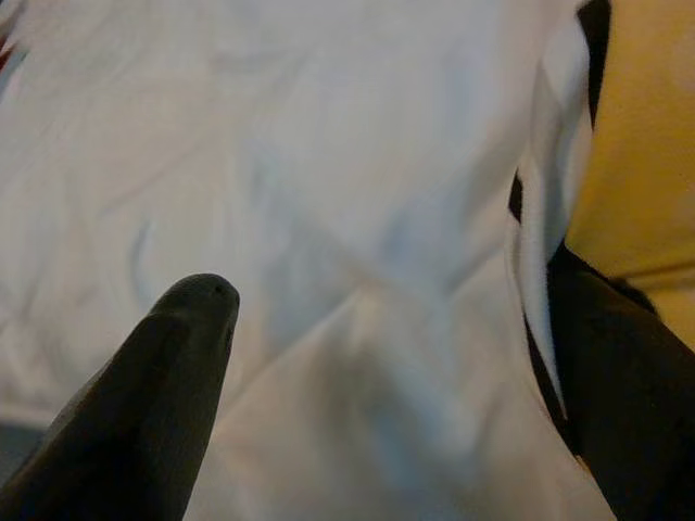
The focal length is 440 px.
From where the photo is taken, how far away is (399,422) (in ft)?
0.392

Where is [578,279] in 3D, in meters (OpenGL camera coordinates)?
(0.043, -0.004, -0.081)

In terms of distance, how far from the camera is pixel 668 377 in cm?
6.1

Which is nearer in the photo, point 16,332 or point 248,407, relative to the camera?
point 248,407

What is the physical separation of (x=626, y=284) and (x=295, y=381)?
9.2cm

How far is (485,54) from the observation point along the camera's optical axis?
0.411 ft

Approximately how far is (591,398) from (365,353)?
0.064 m

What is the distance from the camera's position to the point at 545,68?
0.076 meters

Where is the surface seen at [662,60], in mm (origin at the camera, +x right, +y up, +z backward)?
(51, 32, -70)

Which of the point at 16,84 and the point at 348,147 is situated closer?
the point at 348,147

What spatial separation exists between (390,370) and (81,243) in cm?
17.2

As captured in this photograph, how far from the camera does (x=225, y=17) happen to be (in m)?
0.221

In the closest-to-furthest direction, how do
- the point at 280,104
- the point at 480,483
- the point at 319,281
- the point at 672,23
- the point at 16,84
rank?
the point at 672,23 → the point at 480,483 → the point at 319,281 → the point at 280,104 → the point at 16,84

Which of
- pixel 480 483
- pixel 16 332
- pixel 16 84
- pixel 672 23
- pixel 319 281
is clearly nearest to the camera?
pixel 672 23

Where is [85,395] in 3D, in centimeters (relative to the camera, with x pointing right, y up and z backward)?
(-3.6, -1.9, -6.0)

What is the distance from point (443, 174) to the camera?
12.1 cm

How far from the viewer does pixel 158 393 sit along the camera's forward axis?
0.061 meters

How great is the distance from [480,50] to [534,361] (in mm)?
91

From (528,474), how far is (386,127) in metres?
0.102

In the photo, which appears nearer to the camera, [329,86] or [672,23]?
[672,23]

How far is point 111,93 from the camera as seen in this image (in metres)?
0.262

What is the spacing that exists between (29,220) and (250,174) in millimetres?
175

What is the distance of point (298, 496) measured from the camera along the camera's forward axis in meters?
0.130
